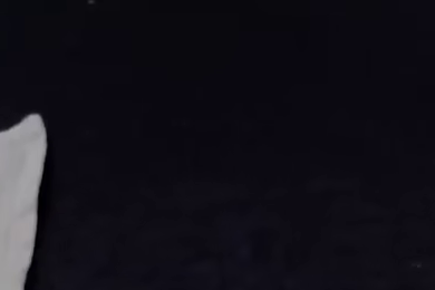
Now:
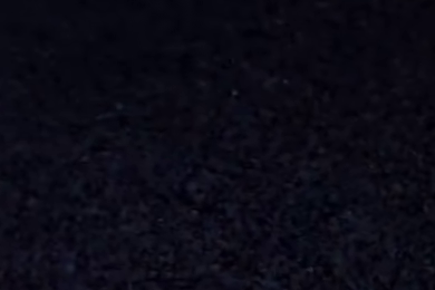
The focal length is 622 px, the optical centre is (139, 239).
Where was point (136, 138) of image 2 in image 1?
[20, 67]
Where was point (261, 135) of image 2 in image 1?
[66, 56]
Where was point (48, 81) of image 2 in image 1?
out of view
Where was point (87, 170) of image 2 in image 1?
[2, 80]
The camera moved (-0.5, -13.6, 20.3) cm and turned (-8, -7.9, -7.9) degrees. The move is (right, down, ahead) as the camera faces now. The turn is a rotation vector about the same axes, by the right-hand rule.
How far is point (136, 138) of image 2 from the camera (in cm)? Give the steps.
Match in image 1: (20, 67)
Lens distortion: too large to triangulate
Estimated depth ~ 14.4 cm
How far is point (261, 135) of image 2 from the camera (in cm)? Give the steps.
Match in image 1: (66, 56)
Lens distortion: too large to triangulate
Estimated depth ~ 13.5 cm
